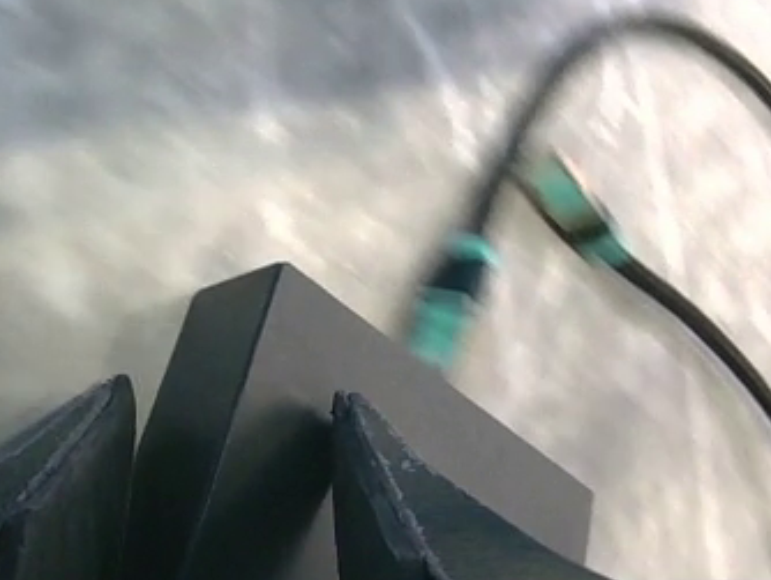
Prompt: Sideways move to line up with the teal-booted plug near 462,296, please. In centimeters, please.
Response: right 5.0 centimeters

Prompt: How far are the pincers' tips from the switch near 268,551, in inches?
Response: 1.0 inches

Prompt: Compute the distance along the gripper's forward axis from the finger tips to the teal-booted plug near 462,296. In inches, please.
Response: 2.0 inches

